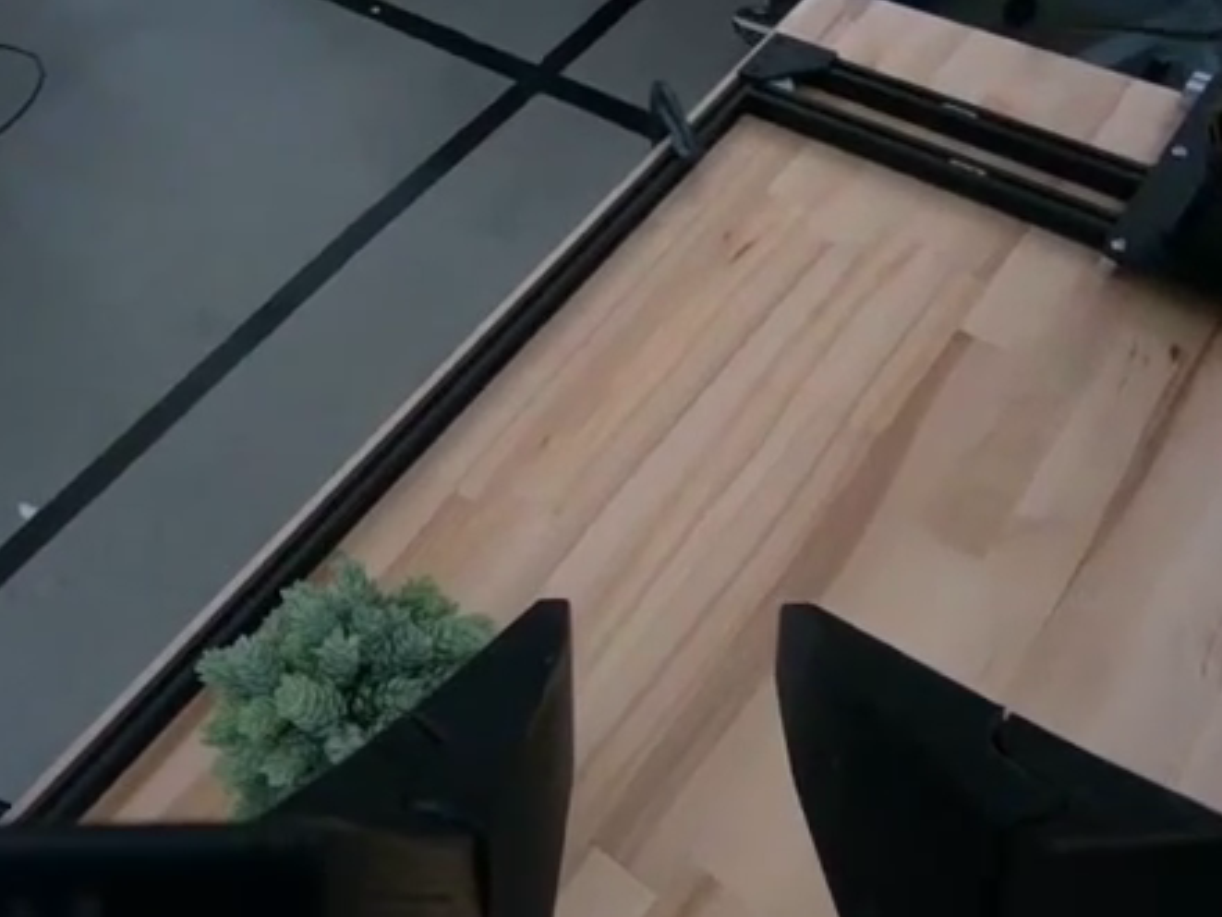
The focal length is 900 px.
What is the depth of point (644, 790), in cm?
49.7
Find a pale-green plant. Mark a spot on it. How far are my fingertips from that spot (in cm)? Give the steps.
Where the fingertips would meet: pixel (676, 652), depth ≈ 11.0 cm
Pale-green plant: pixel (325, 669), depth ≈ 40.8 cm
Forward = object depth - fingertip depth = 40.8 - 11.0 = 29.8 cm
Right of the fingertips ≈ -13.2 cm
Down from the fingertips ≈ 6.0 cm
Straight-line distance = √(forward² + right² + down²) = √(29.8² + (-13.2)² + 6.0²) = 33.1 cm
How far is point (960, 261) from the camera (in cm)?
67.4
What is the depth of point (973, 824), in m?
0.061
